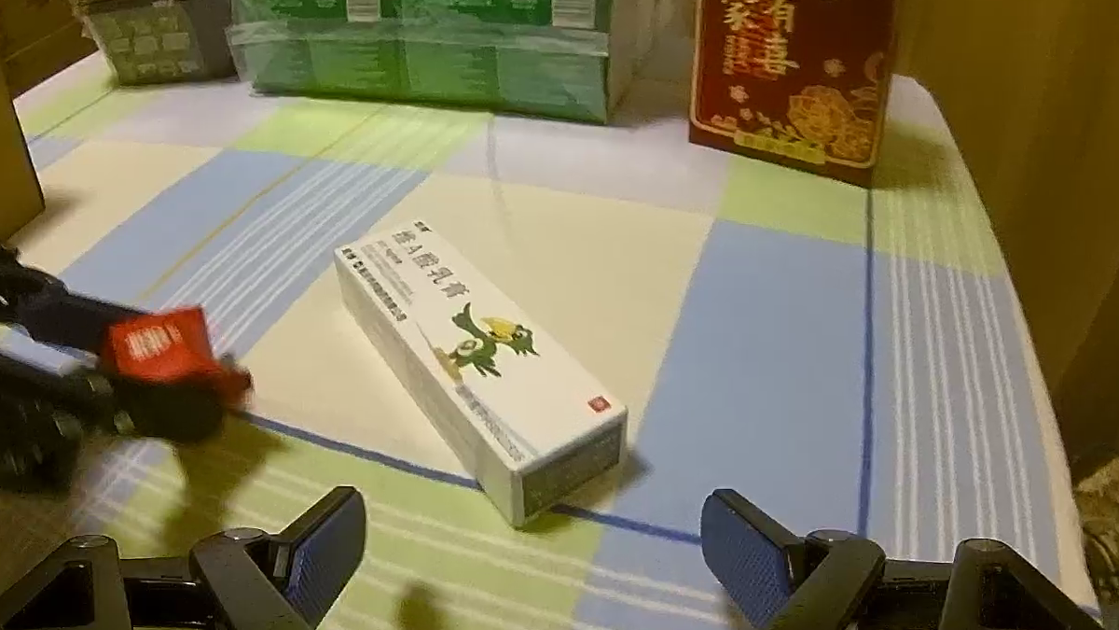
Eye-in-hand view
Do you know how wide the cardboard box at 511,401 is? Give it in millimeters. about 44 mm
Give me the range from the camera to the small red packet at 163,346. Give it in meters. about 0.199 m
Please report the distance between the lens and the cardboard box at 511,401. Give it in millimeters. about 193 mm
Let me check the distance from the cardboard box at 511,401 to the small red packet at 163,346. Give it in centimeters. about 11.2 cm
